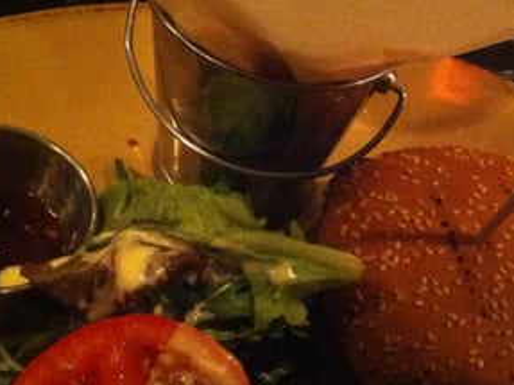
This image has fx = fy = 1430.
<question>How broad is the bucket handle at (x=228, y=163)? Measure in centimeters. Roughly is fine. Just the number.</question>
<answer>9</answer>
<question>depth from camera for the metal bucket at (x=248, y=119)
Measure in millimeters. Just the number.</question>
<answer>468</answer>
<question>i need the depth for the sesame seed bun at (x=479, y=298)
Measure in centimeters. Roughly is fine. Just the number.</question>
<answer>43</answer>
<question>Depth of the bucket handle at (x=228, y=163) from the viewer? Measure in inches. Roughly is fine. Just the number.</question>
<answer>19</answer>
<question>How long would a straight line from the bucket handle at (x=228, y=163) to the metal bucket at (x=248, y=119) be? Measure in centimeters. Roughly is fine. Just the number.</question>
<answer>2</answer>
